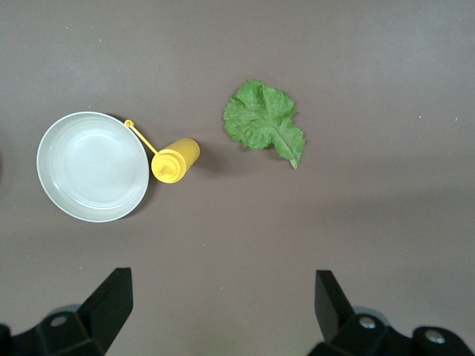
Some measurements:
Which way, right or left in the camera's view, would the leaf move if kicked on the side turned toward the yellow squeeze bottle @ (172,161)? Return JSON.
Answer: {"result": "right"}
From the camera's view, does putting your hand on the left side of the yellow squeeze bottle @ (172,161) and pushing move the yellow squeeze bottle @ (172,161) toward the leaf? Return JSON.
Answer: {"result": "yes"}
